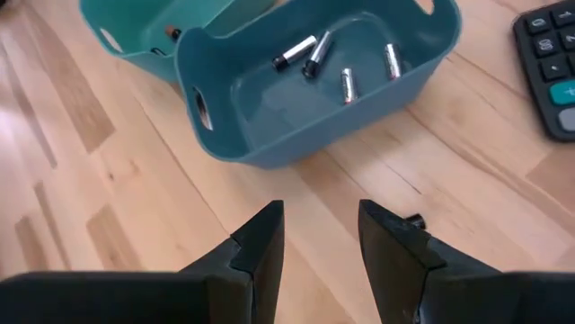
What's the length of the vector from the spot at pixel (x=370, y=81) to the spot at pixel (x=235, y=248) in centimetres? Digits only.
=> 25
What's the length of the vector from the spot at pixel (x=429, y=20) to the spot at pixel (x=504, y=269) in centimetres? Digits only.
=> 19
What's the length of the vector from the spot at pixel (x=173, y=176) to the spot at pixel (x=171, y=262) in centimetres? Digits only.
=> 9
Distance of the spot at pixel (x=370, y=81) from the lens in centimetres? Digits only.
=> 28
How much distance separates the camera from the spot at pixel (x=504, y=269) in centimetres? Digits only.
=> 21
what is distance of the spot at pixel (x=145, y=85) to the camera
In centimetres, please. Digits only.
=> 36
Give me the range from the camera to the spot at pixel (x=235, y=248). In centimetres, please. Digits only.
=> 7
